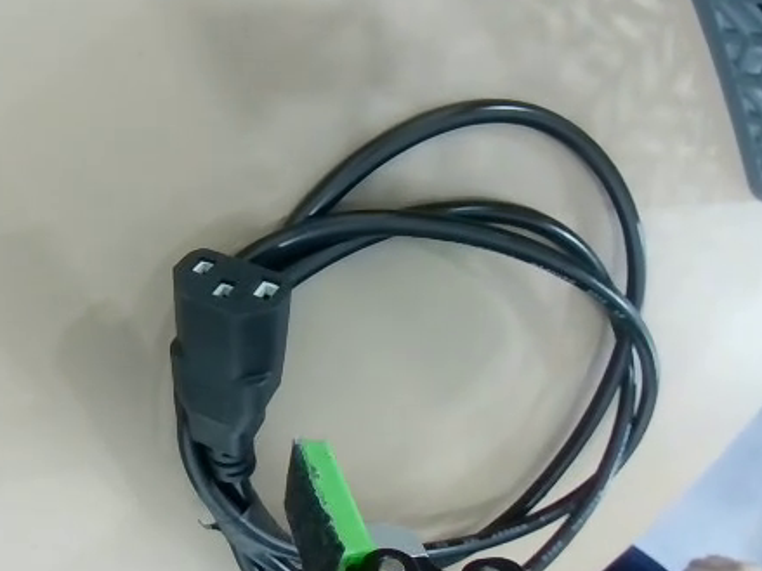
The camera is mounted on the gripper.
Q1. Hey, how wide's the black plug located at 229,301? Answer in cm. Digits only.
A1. 2.3

